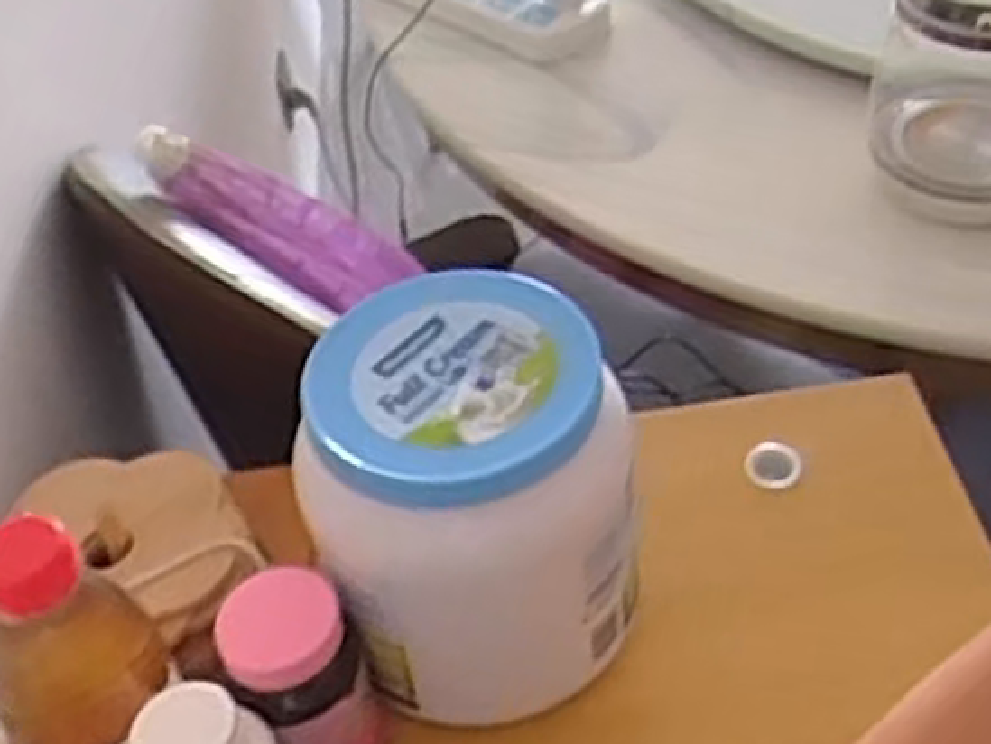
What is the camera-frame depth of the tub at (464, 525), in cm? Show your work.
Opposite edges: (464, 269), (464, 729)
Physical span parallel to the image plane ≈ 20.3 cm
Apparent span = 729 - 269 = 460 px
Focal length ≈ 1330 px
Distance = focal length · physical span / apparent span = 1330 · 20.3 / 460 = 58.7 cm
